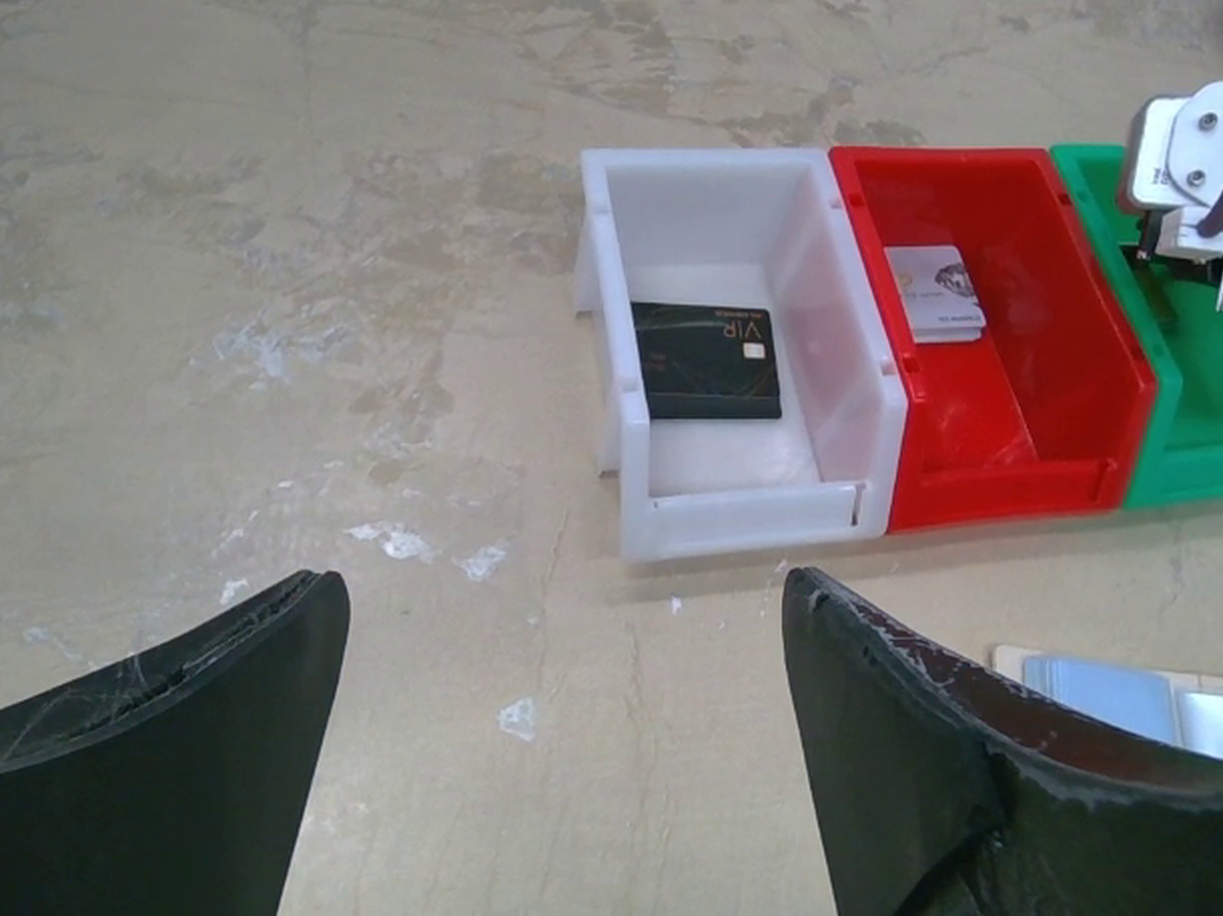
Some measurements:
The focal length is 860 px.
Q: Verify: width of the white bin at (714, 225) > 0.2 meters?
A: no
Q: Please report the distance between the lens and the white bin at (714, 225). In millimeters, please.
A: 431 millimeters
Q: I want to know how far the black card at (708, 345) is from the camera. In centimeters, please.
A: 44.0 centimeters
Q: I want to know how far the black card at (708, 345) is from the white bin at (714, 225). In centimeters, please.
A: 6.0 centimeters
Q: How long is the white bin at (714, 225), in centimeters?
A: 18.3 centimeters
